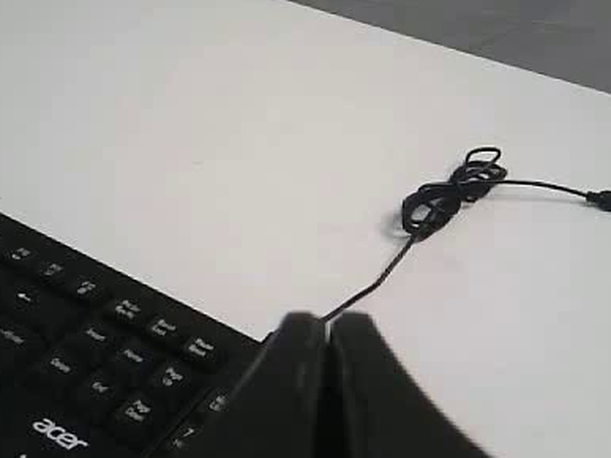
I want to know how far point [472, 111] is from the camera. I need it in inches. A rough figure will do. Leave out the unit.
23
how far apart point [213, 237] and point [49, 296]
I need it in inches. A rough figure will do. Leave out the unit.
4
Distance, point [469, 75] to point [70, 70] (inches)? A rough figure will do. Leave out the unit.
12
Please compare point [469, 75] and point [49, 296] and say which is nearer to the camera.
point [49, 296]
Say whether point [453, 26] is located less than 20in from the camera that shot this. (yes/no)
no
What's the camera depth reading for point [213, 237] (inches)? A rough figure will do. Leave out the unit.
17
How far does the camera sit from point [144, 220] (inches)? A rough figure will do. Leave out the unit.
17
